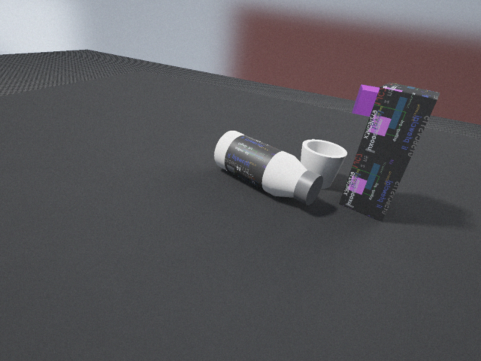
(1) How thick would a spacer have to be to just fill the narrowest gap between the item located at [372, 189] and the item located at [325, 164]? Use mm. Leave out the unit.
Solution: 14
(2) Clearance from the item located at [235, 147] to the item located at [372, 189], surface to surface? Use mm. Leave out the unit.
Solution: 25
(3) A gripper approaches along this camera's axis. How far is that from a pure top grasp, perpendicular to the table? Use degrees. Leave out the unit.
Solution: 61
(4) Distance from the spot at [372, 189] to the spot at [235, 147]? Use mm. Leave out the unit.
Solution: 136
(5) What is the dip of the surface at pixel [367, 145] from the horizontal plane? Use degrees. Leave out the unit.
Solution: 90
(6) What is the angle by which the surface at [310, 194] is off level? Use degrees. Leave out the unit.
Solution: 89
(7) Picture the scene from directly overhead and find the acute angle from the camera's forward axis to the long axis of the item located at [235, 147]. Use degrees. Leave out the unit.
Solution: 53
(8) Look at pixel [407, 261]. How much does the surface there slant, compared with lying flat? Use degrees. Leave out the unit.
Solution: 0
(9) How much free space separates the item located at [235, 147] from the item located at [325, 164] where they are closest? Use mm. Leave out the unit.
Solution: 18
